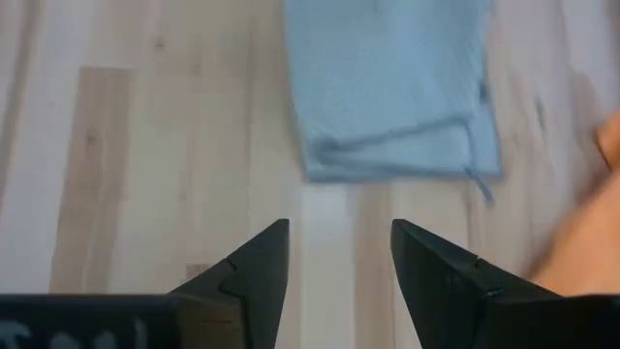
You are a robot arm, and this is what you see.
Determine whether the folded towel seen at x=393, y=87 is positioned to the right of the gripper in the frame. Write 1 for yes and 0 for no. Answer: 1
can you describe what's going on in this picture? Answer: a folded light blue cloth lies on a pale wooden surface with plank-like patterning. two black gripper fingers reach in from the bottom, and something orange or skin-toned is blurry at the right edge.
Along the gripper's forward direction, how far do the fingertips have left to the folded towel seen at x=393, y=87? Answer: Approx. 213 millimetres.
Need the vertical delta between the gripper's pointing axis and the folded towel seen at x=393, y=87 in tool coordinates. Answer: A correction of 29 millimetres up.
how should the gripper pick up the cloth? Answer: pinch a folded edge gently and lift slowly so it doesn't come undone.
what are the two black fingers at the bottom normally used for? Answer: they're used for grasping and holding things.
